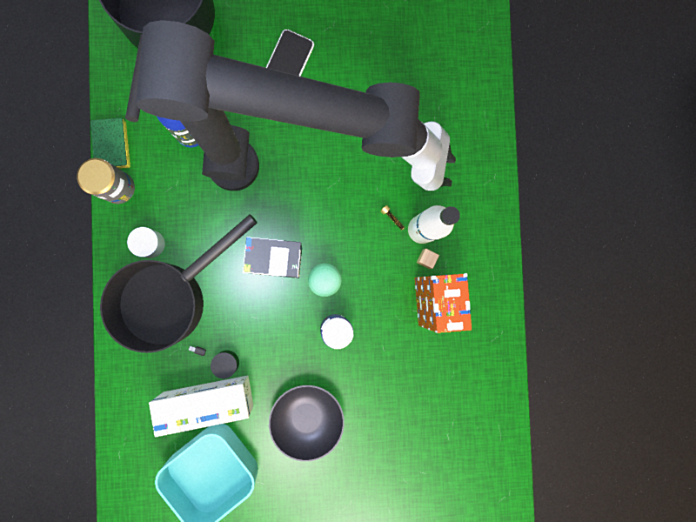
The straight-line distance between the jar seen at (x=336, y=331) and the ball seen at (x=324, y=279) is 10.5 centimeters.
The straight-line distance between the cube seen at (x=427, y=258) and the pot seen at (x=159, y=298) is 54.4 centimeters.
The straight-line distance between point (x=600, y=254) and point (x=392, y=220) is 115.8 centimeters.
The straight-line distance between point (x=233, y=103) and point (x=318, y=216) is 48.9 centimeters.
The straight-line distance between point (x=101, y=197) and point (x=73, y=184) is 95.2 centimeters.
